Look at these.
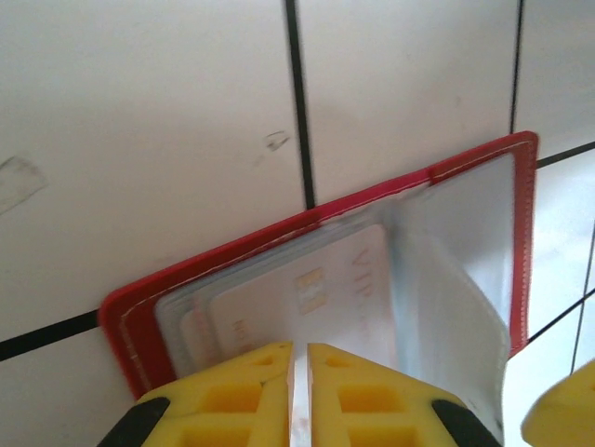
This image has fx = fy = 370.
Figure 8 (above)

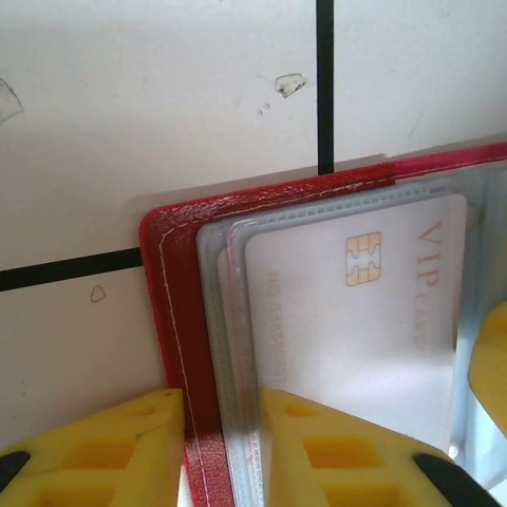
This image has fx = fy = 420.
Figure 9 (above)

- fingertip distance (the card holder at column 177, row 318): 2.4 cm
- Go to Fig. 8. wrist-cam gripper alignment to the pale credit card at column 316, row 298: 0.4 cm right, 0.8 cm up
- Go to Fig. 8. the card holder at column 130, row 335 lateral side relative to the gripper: left
